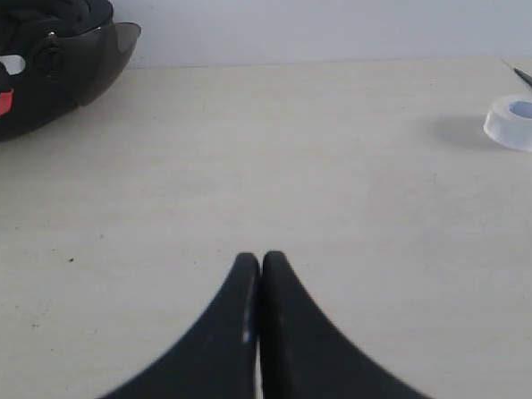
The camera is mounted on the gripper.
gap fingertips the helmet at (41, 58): 40.5 centimeters
